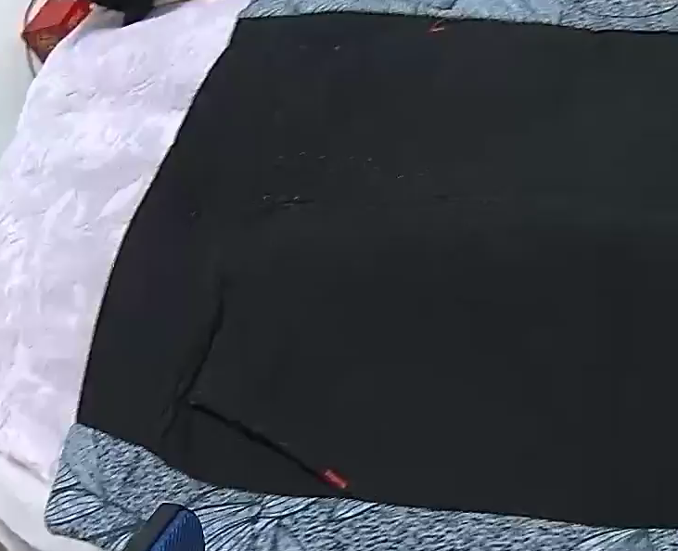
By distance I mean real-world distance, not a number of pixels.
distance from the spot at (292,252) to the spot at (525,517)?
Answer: roughly 14.6 centimetres
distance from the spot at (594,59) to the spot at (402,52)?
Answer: roughly 10.5 centimetres
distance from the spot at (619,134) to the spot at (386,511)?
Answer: roughly 19.9 centimetres
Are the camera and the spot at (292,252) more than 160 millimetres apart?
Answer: yes
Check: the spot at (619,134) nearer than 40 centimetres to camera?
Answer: yes
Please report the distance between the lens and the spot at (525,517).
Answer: roughly 17.7 centimetres
